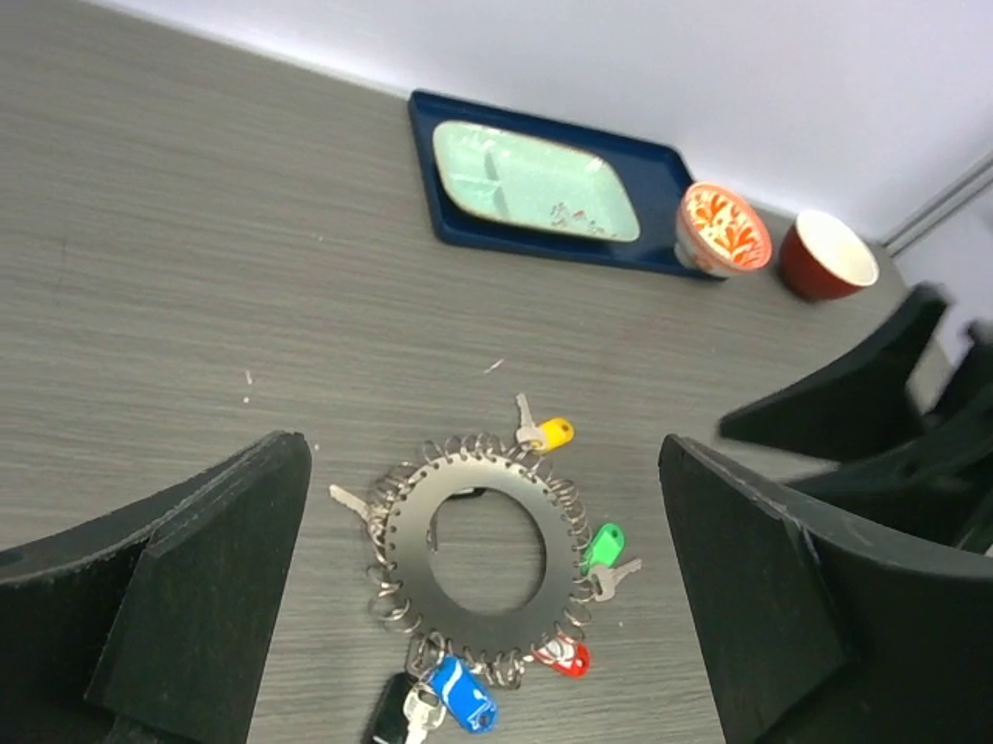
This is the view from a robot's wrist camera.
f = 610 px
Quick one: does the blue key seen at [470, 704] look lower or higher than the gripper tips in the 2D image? lower
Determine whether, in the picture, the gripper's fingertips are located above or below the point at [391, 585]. above
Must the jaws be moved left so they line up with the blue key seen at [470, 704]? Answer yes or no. yes
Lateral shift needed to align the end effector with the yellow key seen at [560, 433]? right: 2 inches
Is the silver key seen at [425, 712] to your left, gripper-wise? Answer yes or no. yes
